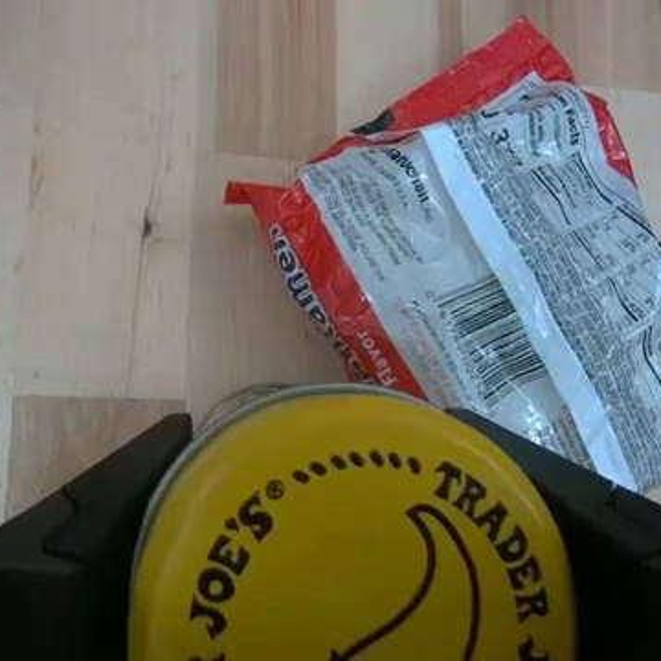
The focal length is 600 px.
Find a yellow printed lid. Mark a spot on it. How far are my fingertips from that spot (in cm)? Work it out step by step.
Where the fingertips would meet: at (325, 440), depth ≈ 11.0 cm
Yellow printed lid: at (353, 535), depth ≈ 6.2 cm
Forward = object depth - fingertip depth = 6.2 - 11.0 = -4.8 cm
Right of the fingertips ≈ -0.1 cm
Down from the fingertips ≈ 0.2 cm
Total distance = √(forward² + right² + down²) = √((-4.8)² + (-0.1)² + 0.2²) = 4.8 cm
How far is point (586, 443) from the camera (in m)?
0.15
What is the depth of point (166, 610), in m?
0.06
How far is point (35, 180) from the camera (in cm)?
16.9
